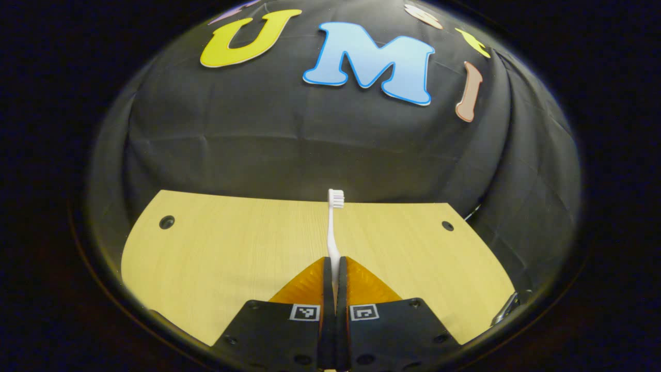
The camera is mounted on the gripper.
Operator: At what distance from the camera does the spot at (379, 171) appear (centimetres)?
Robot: 54.7
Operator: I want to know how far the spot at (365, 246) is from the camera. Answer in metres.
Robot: 0.386
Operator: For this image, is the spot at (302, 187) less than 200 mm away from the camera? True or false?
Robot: false
